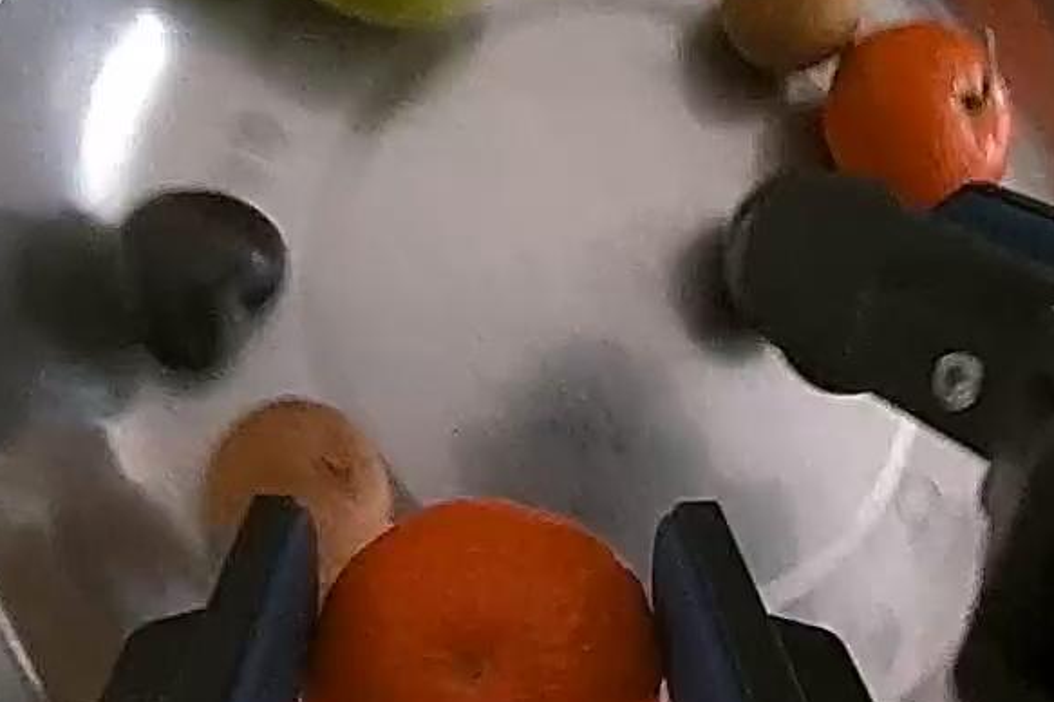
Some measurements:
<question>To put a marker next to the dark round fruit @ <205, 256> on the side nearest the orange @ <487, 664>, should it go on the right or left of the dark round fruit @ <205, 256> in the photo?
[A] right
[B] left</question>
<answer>[A] right</answer>
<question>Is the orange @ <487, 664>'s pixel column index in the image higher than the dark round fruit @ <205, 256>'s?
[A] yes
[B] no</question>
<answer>[A] yes</answer>
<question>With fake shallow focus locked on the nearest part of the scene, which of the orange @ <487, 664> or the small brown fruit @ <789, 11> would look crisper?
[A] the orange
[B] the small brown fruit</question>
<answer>[A] the orange</answer>
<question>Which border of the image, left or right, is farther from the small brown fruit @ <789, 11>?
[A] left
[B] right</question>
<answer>[A] left</answer>
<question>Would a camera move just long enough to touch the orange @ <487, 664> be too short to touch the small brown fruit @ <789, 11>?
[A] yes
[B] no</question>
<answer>[A] yes</answer>
